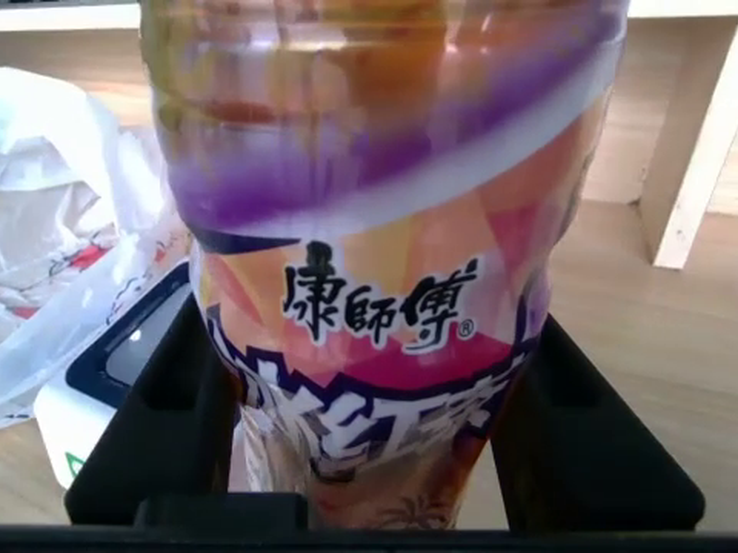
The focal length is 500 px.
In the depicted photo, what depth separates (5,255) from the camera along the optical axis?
402 millimetres

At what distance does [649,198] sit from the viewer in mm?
439

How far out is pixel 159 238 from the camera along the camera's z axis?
0.338 meters

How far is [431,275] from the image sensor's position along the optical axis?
6.9 cm

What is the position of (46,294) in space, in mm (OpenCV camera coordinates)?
(-243, 13, 356)

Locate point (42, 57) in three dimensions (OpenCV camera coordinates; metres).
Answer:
(-0.371, -0.249, 0.535)

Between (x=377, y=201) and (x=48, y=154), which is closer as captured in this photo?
(x=377, y=201)

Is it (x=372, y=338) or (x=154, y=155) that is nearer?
(x=372, y=338)

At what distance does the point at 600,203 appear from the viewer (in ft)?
1.549

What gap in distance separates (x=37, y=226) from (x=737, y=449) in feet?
1.698

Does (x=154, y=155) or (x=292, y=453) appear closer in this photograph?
(x=292, y=453)

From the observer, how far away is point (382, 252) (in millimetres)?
66

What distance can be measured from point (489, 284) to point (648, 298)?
1.091 feet

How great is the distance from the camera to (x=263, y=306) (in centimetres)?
7.2

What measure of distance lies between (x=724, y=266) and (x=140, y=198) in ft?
1.404

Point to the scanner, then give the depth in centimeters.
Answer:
[113, 383], 19.8 centimeters

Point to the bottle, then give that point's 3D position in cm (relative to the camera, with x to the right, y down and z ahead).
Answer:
(383, 263), at (0.2, -0.2, 6.6)

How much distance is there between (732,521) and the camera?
233 millimetres

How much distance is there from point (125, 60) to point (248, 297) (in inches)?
21.93
